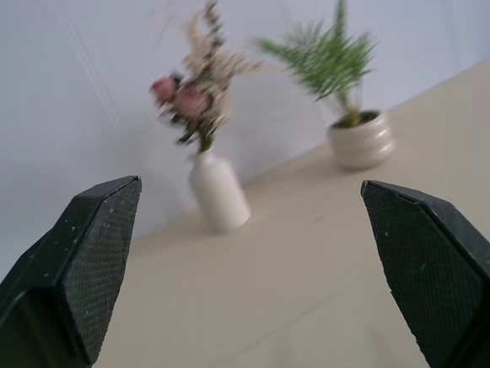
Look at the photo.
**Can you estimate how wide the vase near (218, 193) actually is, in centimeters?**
8.4 cm

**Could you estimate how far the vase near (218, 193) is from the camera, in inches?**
23.0 in

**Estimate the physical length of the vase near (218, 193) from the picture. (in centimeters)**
14.9 cm

